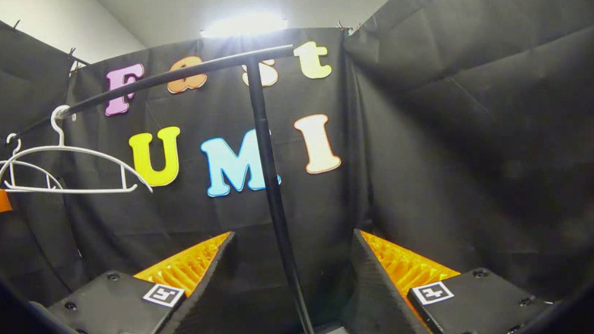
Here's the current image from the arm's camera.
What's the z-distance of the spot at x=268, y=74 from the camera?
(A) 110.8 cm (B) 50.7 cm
A
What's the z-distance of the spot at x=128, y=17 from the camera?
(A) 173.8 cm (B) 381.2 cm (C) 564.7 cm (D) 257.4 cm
A
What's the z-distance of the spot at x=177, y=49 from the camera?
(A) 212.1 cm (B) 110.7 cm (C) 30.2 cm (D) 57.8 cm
B
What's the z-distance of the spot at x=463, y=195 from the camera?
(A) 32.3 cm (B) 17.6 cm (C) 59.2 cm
C
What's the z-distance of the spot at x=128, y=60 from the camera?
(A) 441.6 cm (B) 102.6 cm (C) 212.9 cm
B
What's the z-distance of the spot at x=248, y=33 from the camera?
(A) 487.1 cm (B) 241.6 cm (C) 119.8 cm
C
